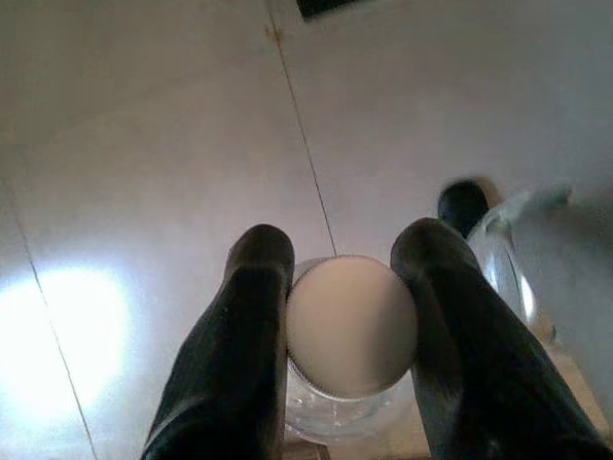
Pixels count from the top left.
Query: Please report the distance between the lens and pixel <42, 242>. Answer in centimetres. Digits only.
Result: 82.7
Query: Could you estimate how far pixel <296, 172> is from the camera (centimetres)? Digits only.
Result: 67.2
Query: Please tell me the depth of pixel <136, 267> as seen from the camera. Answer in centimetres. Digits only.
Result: 76.7
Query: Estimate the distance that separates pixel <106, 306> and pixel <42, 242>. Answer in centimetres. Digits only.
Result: 18.5
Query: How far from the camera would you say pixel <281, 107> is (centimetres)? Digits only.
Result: 67.1
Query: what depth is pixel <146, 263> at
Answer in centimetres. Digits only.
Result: 76.0
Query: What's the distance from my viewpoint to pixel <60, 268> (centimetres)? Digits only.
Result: 81.9
